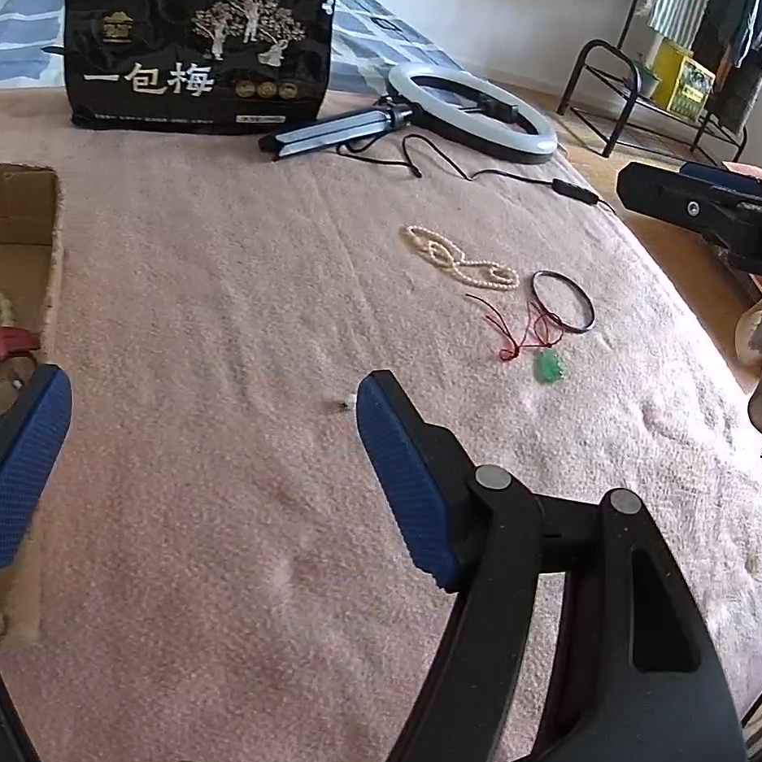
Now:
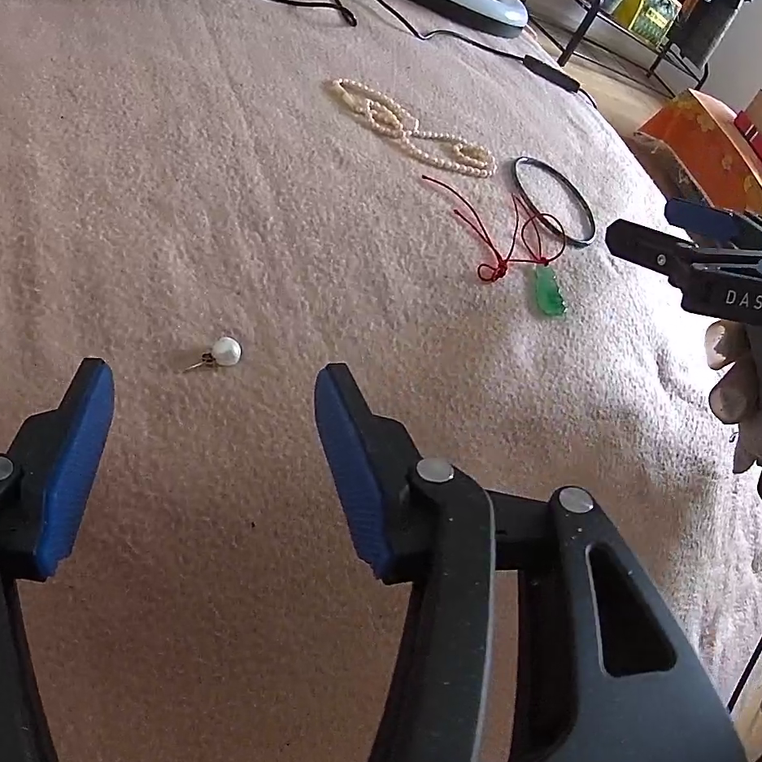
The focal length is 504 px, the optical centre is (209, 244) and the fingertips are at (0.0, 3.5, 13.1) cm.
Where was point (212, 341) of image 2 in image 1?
[344, 397]
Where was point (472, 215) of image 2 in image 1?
[498, 318]
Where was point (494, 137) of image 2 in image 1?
[520, 257]
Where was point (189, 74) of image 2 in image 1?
[313, 229]
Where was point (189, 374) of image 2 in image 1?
[333, 415]
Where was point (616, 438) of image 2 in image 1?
[600, 459]
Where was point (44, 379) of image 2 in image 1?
[255, 419]
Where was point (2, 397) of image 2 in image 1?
[233, 427]
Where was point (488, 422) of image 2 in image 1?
[504, 443]
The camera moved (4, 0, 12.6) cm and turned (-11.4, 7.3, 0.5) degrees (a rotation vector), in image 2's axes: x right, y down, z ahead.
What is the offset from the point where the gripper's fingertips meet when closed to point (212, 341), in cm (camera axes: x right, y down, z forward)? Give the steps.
Match in image 1: (344, 397)
Lens distortion: too large to triangulate
Depth by eye: about 15.6 cm
Right of the camera = (x - centre x) * depth / focal length = (212 - 209) * 15.6 / 504 = 0.1 cm
Down from the camera = (y - centre y) * depth / focal length = (341 - 244) * 15.6 / 504 = 3.0 cm
Offset = (right, down, depth) - fingertips = (0.1, 3.0, 15.6) - (0.0, 3.5, 13.1) = (0.1, -0.5, 2.5) cm
Is that point where the fingertips would close? no
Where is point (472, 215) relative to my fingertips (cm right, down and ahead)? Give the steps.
Match in image 1: (498, 318)
Lens distortion: too large to triangulate
Depth by eye: about 22.0 cm
Right of the camera: about 12.7 cm
Down from the camera: about -1.4 cm
Offset = (right, down, depth) - fingertips = (12.7, -1.4, 22.0) - (0.0, 3.5, 13.1) = (12.7, -4.9, 8.9) cm
Is that point where the fingertips would close? no
